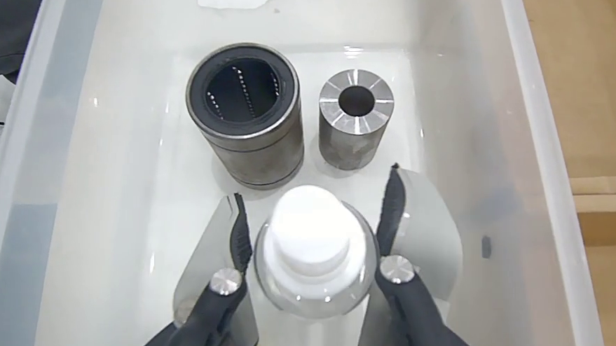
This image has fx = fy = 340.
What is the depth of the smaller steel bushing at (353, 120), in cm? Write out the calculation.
Real size ≈ 3.5 cm
Endpoints: (319, 120), (389, 120)
Size in the image = 389 - 319 = 70 px
Distance = focal length × real size / size in the image = 340 × 3.5 / 70 = 17.0 cm
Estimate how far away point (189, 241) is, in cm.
20.1
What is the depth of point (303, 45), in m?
0.235
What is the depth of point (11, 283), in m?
0.109
